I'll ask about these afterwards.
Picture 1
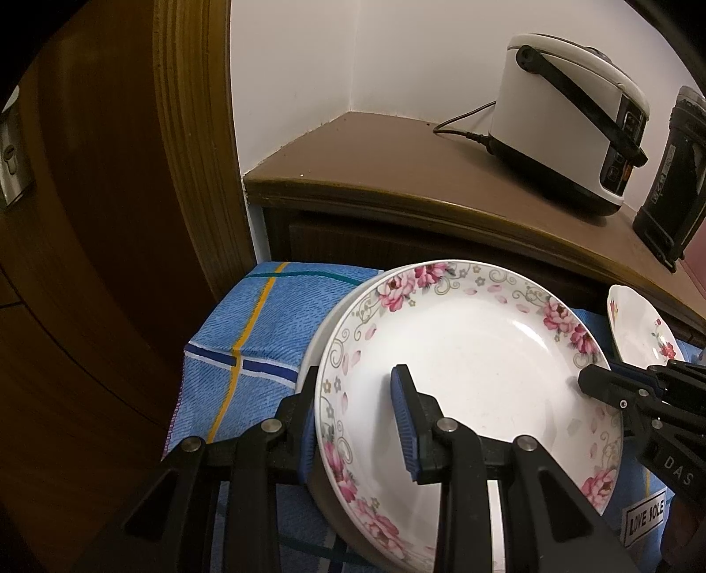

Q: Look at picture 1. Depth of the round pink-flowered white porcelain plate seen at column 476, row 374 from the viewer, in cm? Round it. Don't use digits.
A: Thirteen centimetres
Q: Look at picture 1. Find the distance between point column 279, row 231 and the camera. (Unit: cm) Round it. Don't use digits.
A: Twenty-three centimetres
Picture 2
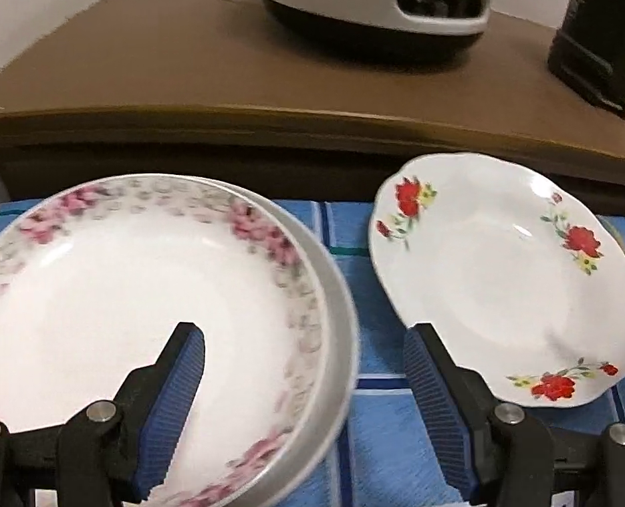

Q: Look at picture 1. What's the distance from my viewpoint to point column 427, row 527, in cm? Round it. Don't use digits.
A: Eight centimetres
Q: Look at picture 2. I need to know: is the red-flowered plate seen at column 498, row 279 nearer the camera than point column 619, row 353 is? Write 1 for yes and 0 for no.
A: 0
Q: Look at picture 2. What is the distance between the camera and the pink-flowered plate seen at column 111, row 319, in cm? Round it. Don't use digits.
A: Eighteen centimetres
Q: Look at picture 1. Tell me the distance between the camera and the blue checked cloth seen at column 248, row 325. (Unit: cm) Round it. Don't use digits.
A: Fifteen centimetres
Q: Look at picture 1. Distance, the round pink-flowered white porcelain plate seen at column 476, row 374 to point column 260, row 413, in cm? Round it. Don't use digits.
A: Eleven centimetres
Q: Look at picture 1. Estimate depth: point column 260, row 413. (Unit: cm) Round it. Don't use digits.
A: Eleven centimetres
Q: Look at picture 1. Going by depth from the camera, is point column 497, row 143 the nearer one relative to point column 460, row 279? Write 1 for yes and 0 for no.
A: 0
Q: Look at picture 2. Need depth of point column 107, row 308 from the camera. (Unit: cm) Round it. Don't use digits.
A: Eighteen centimetres
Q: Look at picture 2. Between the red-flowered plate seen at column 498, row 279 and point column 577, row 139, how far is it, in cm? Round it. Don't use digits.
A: Fifteen centimetres
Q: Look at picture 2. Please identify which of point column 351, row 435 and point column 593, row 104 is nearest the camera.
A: Point column 351, row 435
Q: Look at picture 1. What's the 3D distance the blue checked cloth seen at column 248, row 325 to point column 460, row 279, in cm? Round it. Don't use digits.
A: Thirteen centimetres
